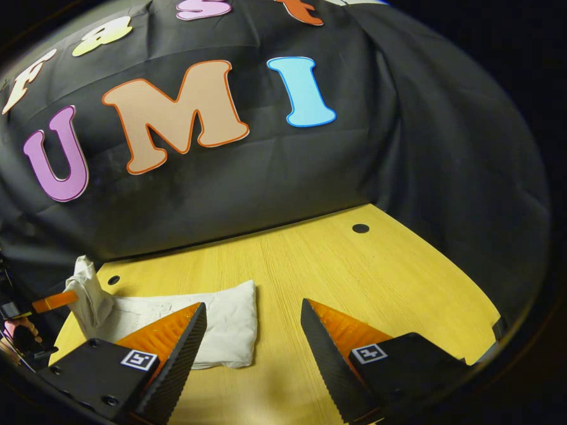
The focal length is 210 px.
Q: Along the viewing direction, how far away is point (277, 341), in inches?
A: 12.7 inches
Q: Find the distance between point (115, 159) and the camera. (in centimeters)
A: 41.3 centimeters
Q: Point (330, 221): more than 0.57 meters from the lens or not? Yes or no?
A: yes
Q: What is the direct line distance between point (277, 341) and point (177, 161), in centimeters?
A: 54.4 centimeters
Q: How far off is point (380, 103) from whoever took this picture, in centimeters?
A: 62.9 centimeters
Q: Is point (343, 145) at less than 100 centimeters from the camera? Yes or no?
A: yes
